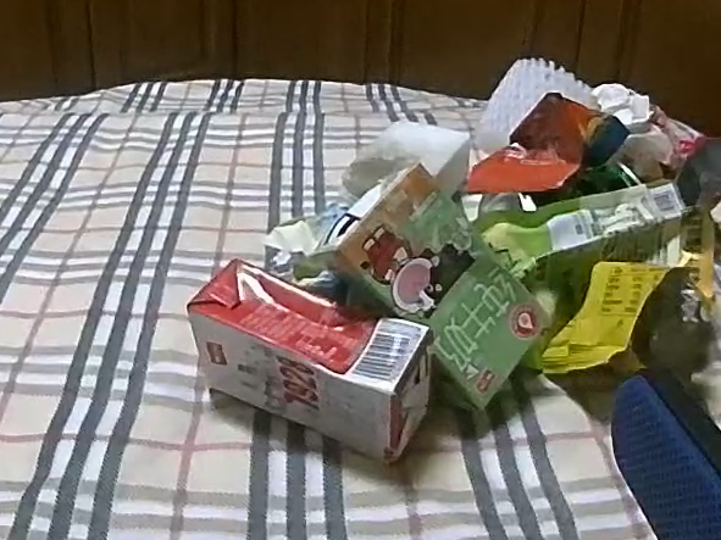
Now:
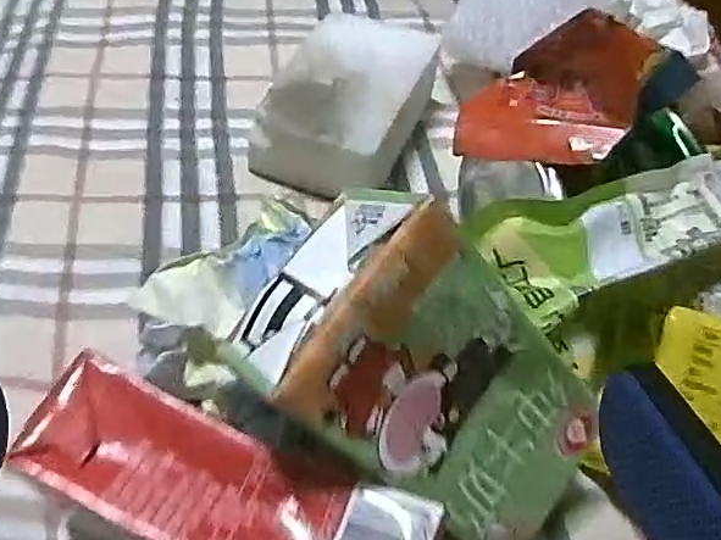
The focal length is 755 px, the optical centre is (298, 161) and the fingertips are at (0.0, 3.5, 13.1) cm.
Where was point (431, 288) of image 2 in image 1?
[420, 209]
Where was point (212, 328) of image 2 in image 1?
[307, 252]
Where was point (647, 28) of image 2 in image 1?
[601, 107]
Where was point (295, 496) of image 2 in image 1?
[347, 324]
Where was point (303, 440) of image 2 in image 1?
[350, 285]
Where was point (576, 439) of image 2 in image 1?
[525, 325]
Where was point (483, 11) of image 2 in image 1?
[497, 111]
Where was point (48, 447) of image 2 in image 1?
[212, 302]
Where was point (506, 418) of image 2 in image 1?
[475, 299]
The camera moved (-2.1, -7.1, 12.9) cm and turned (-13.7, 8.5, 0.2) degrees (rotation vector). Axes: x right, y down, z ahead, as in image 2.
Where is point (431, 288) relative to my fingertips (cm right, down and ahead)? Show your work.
Same point in image 1: (420, 209)
Lens distortion: small
Without the rotation = (420, 209) rotated by (13.7, -8.5, -0.2) degrees = (307, 27)
Parallax in y = 27 - 288 = -261 px
Pixels from centre = 27 - 161 = -134 px
Depth = (focal length × move down - pixels from centre × move ahead) / parallax = (755 × (-7.1) - (-134) × 12.9) / (-261) = (-5360.5 - (-1728.6)) / (-261) = -3631.9 / (-261) = 13.9 cm
Right of the camera = (x - centre x) × depth / focal length = (431 - 298) × 13.9 / 755 = 2.4 cm
Down from the camera = (y - centre y) × depth / focal length = (288 - 161) × 13.9 / 755 = 2.3 cm
Offset = (right, down, depth) - fingertips = (2.4, 2.3, 13.9) - (0.0, 3.5, 13.1) = (2.4, -1.2, 0.8) cm
Would closing now pinch that exact spot? maybe
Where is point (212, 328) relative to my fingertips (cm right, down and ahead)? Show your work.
Same point in image 1: (307, 252)
Lens distortion: small
Without the rotation = (307, 252) rotated by (13.7, -8.5, -0.2) degrees = (194, 70)
Parallax in y = 70 - 328 = -258 px
Pixels from centre = 70 - 161 = -91 px
Depth = (focal length × move down - pixels from centre × move ahead) / parallax = (755 × (-7.1) - (-91) × 12.9) / (-258) = (-5360.5 - (-1173.9)) / (-258) = -4186.6 / (-258) = 16.2 cm
Right of the camera = (x - centre x) × depth / focal length = (212 - 298) × 16.2 / 755 = -1.8 cm
Down from the camera = (y - centre y) × depth / focal length = (328 - 161) × 16.2 / 755 = 3.6 cm
Offset = (right, down, depth) - fingertips = (-1.8, 3.6, 16.2) - (0.0, 3.5, 13.1) = (-1.8, 0.1, 3.1) cm
Would closing now pinch that exact spot? no
